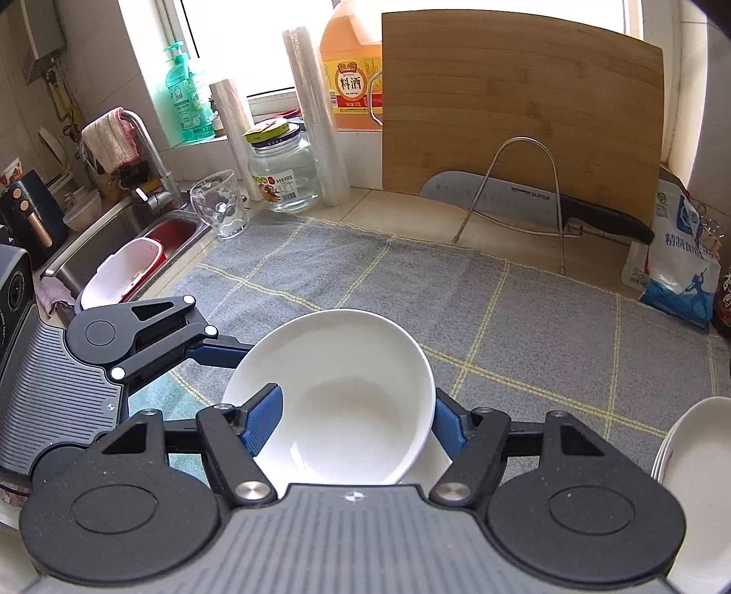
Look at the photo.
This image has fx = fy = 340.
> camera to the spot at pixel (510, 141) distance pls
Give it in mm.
304 millimeters
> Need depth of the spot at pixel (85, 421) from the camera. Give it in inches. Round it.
4 inches
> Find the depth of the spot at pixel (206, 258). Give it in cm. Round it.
51 centimeters
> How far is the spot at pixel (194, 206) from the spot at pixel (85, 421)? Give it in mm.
485 millimeters
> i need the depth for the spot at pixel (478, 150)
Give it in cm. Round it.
35 centimeters
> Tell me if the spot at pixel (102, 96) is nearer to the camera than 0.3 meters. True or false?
false
